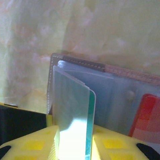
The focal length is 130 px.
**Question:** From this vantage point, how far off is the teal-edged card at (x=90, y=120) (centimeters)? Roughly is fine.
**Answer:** Roughly 8 centimeters from the viewpoint.

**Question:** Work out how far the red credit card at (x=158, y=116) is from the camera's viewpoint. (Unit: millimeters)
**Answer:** The camera is 75 millimeters from the red credit card at (x=158, y=116).

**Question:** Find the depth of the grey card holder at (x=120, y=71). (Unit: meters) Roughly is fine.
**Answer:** I'd say 0.09 meters.

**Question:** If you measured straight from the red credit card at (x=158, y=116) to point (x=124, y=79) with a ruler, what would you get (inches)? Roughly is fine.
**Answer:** 1 inch or so.

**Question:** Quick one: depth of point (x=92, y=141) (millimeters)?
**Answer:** Close to 73 millimeters.

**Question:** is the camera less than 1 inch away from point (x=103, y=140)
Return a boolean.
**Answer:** false

